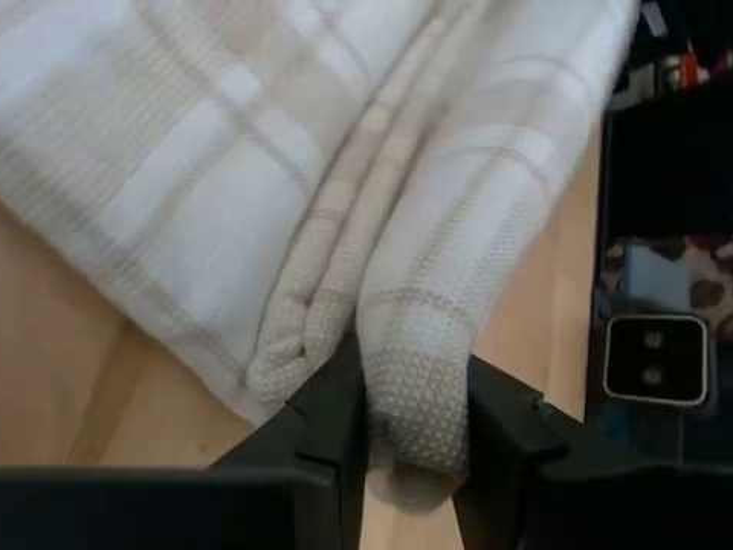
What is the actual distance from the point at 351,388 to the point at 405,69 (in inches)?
4.33

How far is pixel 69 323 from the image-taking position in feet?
0.29

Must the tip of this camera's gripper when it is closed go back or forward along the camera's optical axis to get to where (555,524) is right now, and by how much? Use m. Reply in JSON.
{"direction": "back", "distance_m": 0.057}

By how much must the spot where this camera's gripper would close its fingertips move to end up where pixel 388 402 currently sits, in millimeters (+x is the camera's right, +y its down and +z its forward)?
(-2, 1, -28)

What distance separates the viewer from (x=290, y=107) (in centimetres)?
12.3

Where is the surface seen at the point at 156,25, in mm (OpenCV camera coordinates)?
(-43, -51, 100)

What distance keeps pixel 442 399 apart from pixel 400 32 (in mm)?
117

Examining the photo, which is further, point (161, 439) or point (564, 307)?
point (564, 307)

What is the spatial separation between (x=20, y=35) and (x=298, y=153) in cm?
6.0

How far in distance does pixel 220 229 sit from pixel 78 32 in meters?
0.04

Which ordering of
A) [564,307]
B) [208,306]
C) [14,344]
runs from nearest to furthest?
[14,344]
[208,306]
[564,307]

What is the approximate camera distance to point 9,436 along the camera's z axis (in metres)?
0.08

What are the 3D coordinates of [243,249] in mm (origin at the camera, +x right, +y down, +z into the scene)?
(-28, -6, 110)

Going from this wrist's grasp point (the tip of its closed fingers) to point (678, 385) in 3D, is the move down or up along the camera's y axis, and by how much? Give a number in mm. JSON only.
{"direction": "down", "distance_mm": 32}

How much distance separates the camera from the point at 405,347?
0.278 feet

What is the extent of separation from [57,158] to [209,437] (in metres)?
0.07

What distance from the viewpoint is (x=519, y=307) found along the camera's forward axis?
21.8 centimetres

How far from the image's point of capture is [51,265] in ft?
0.29

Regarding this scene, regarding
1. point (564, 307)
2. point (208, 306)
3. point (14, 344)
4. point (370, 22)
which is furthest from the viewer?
point (564, 307)

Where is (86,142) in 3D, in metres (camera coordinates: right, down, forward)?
(-0.051, -0.024, 0.088)

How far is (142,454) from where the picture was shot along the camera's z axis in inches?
3.83

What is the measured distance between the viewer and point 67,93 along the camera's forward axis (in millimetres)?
87

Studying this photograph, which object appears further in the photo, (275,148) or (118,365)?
(275,148)

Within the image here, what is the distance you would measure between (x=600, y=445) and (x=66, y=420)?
0.290ft

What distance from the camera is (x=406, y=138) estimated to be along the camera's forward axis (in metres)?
0.14

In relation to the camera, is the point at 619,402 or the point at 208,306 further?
the point at 619,402

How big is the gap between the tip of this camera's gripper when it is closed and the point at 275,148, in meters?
0.06
